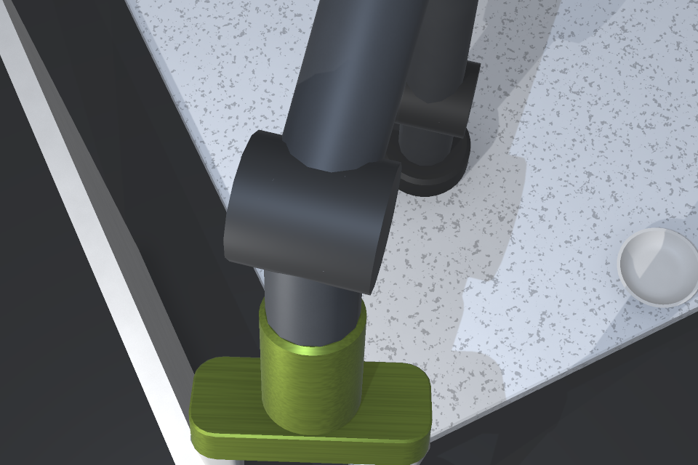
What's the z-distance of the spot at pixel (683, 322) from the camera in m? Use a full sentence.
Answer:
Judging by eye, the spot at pixel (683, 322) is 1.89 meters from the camera.
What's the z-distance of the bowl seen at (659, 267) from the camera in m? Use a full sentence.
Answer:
Judging by eye, the bowl seen at (659, 267) is 1.04 meters from the camera.
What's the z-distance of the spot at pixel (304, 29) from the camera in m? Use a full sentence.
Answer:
Judging by eye, the spot at pixel (304, 29) is 1.14 meters from the camera.
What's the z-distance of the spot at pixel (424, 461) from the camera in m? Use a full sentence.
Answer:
Judging by eye, the spot at pixel (424, 461) is 1.81 meters from the camera.
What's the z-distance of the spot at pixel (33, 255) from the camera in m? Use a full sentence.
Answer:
Judging by eye, the spot at pixel (33, 255) is 1.94 meters from the camera.
